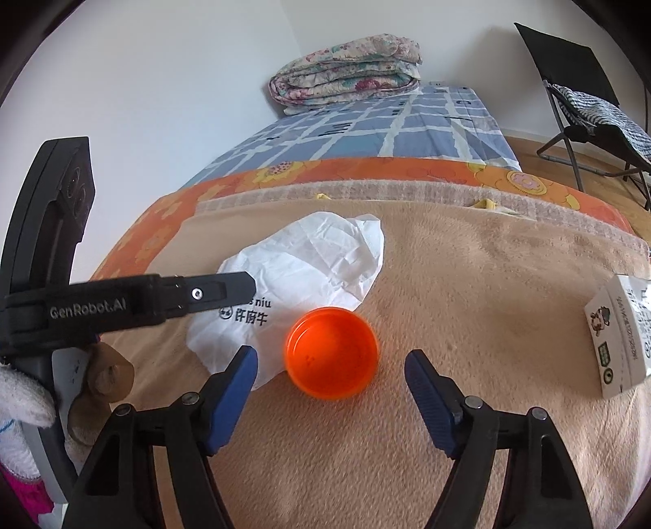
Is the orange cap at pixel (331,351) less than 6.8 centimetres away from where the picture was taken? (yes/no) no
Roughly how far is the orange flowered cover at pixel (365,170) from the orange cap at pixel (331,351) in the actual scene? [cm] It comes to 28.5 centimetres.
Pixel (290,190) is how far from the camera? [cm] 29.4 centimetres or so.
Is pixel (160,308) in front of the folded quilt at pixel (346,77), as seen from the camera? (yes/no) yes
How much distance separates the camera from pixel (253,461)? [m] It's about 0.114 metres away.
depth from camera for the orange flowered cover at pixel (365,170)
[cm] The camera is 32.7 centimetres from the orange flowered cover at pixel (365,170).
